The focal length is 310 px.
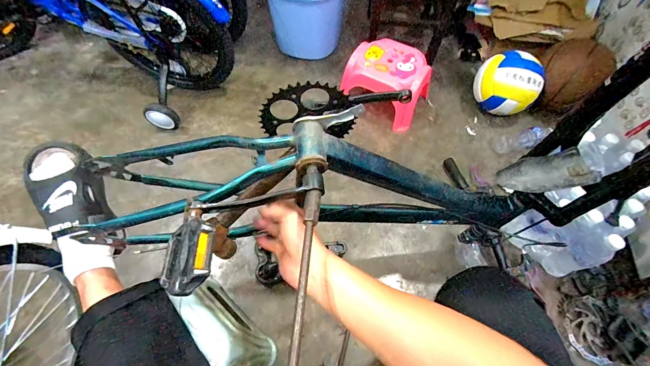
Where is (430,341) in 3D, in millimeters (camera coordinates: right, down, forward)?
(100, 150, 295)

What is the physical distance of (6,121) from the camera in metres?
1.078

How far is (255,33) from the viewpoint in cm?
117.6

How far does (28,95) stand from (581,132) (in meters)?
1.640

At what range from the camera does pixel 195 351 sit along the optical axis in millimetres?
562

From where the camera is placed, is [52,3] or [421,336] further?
[52,3]

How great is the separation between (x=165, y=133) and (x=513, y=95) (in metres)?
1.159

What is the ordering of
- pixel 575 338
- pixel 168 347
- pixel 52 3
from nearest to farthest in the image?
1. pixel 168 347
2. pixel 575 338
3. pixel 52 3

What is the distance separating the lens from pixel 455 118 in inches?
44.48

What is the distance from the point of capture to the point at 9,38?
1.264 meters

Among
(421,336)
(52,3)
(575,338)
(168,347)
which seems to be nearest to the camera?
(421,336)

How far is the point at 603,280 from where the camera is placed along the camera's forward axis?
0.826 m

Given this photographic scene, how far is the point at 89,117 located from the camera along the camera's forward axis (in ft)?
3.570

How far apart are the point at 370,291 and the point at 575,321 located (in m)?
0.771

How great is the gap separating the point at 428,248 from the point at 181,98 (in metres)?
0.983

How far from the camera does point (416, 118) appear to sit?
3.641ft

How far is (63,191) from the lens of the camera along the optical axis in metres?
0.569

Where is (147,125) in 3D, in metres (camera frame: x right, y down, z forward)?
(-0.605, -0.196, 1.063)

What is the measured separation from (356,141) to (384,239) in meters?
0.320

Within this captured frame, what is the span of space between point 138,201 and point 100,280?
45.0 cm

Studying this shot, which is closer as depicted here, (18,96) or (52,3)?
(52,3)

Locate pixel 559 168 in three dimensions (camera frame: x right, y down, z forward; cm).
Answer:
(43.3, -2.7, 57.6)

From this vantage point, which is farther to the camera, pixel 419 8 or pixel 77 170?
pixel 419 8
